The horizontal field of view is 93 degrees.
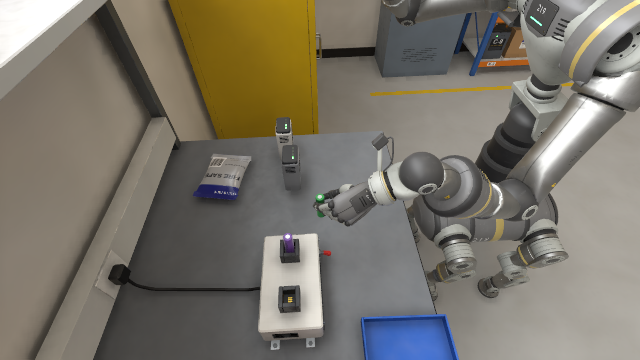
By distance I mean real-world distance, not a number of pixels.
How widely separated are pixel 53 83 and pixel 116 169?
226mm

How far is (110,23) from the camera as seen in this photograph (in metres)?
0.68

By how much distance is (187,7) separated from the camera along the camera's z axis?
3.377 feet

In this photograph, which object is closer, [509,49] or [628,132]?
[628,132]

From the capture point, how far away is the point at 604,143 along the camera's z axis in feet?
7.13

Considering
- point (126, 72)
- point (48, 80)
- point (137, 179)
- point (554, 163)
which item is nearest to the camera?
point (48, 80)

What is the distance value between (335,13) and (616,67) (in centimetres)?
260.2

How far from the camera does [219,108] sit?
134.1cm

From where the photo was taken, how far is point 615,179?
6.417 ft

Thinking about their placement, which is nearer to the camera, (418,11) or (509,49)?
(418,11)

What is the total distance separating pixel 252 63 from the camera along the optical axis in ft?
3.91

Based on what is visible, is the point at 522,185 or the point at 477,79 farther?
the point at 477,79

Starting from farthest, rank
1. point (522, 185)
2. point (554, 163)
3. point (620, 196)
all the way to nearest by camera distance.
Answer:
1. point (620, 196)
2. point (522, 185)
3. point (554, 163)

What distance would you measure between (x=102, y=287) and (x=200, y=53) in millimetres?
893

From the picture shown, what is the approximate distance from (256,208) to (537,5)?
81.4cm

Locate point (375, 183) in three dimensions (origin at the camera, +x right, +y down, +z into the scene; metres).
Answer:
(0.096, 0.006, 0.526)

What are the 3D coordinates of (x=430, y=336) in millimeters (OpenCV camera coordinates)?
(218, 309, 602)

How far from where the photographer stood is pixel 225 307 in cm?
65.0

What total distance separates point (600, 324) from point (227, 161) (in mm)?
1789

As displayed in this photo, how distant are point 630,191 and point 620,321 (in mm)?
932

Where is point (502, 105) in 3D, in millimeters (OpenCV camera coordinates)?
(1490, -608, 2487)

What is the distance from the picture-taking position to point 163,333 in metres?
0.62

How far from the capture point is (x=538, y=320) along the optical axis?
141.4 centimetres
